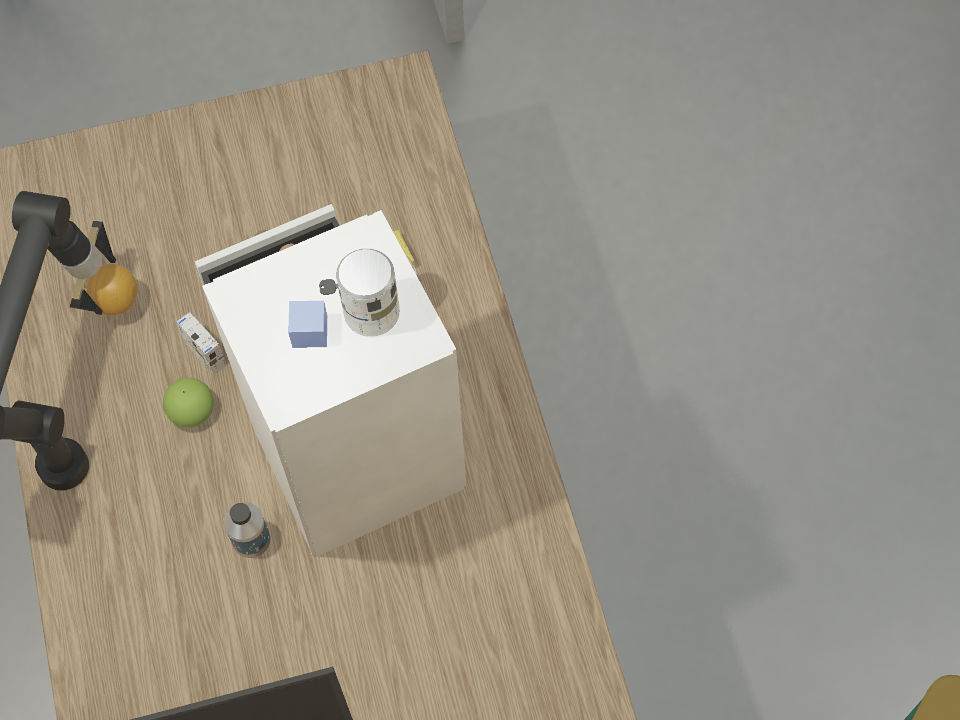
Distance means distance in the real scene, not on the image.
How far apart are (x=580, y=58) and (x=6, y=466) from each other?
1551mm

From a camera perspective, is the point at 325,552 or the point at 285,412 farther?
the point at 325,552

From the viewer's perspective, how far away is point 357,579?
249.1 centimetres

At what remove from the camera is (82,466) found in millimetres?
2548

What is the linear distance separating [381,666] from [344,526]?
21.5 centimetres

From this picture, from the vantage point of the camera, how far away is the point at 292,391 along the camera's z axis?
2104mm

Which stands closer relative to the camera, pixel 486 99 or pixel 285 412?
pixel 285 412

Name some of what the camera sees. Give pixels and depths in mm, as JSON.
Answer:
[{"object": "key", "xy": [327, 286], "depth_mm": 2167}, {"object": "bottle", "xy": [247, 530], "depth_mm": 2429}]

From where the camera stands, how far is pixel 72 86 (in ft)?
12.21

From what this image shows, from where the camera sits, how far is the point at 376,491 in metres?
2.40

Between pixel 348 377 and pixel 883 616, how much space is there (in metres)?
1.47

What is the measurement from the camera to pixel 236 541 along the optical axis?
2448 mm

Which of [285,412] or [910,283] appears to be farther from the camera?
[910,283]

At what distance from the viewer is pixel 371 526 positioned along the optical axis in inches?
98.64

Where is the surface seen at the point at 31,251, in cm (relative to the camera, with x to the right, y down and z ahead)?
(-64.0, -15.5, 233.1)

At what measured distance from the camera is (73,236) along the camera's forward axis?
2.45m

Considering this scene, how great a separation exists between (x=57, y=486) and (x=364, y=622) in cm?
53.1

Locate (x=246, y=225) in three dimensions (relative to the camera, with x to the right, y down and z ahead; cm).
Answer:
(-39.6, -22.8, 277.2)
